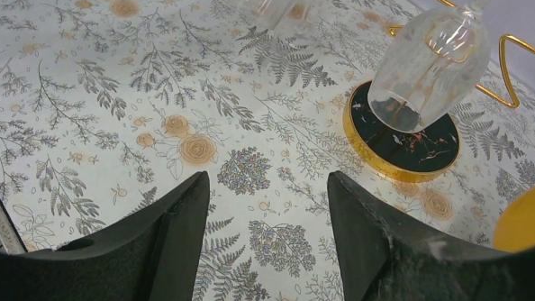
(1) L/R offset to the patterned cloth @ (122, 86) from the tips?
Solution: 181 millimeters left
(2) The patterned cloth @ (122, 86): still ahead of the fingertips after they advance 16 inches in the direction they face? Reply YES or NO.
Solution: NO
